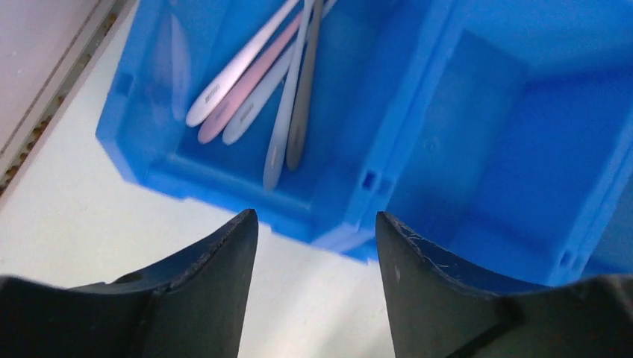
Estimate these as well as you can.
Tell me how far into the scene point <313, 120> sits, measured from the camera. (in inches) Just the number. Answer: 11.3
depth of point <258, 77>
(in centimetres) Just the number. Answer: 27.0
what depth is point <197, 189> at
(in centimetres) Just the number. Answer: 23.8
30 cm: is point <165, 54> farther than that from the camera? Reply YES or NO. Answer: NO.
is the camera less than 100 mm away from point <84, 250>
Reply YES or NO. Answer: NO.
